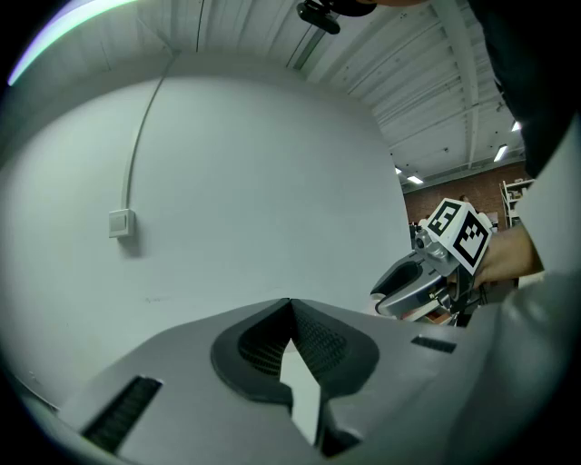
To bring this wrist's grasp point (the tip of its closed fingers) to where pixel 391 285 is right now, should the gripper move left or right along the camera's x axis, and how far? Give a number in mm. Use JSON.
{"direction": "right", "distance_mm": 175}

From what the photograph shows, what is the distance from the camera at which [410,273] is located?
0.628 ft

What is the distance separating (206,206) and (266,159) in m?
0.321

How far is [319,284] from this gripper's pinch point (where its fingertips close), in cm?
54.4

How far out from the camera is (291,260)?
559mm

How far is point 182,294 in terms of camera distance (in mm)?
373

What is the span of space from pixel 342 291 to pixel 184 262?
28.36 inches

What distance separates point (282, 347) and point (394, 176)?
1.644 m

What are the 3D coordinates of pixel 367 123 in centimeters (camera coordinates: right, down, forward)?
(78.0, -110.4, 105.9)

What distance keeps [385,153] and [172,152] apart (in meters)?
1.695

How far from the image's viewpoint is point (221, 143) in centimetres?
47.6

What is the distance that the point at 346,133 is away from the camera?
846 mm

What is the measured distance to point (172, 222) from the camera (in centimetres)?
38.3

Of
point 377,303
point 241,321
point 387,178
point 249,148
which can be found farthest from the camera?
point 387,178

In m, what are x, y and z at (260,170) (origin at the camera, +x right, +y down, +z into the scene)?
(-0.121, -0.264, 0.540)

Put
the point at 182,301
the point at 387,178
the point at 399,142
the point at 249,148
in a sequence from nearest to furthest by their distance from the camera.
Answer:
the point at 182,301 → the point at 249,148 → the point at 387,178 → the point at 399,142

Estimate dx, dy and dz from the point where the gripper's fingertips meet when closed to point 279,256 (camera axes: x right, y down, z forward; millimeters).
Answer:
(-50, 40, 428)

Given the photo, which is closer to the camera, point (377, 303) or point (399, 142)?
point (377, 303)

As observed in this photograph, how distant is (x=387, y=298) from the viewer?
166mm

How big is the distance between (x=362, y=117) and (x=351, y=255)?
4.554ft

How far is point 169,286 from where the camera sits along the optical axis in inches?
14.06

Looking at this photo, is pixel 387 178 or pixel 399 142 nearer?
pixel 387 178

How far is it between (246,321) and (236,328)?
0.010m

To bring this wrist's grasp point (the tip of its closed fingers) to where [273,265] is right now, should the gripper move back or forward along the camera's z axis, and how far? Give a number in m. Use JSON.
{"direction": "forward", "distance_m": 0.414}

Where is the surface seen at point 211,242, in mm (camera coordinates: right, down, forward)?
(-272, 34, 436)

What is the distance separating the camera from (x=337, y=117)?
83.3 cm

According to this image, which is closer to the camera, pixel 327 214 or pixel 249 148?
pixel 249 148
